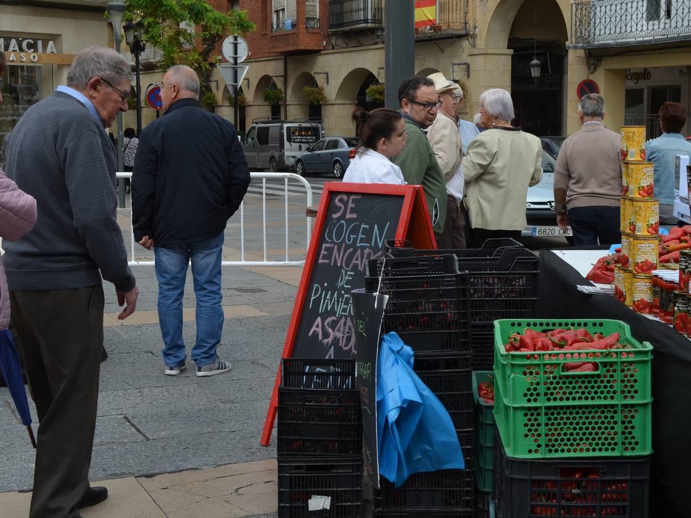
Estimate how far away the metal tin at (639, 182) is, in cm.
422.7
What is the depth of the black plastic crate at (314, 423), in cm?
388.3
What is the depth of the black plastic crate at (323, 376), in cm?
396.3
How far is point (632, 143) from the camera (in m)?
4.316
